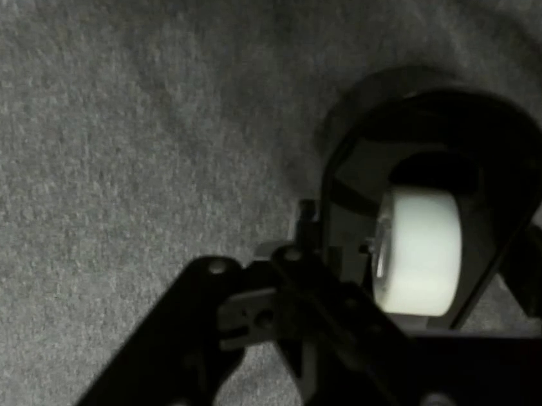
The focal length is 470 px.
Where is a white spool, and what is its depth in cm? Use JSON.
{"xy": [417, 246], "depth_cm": 13.8}
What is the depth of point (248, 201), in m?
0.204
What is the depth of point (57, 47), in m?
0.175
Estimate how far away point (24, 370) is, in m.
0.248
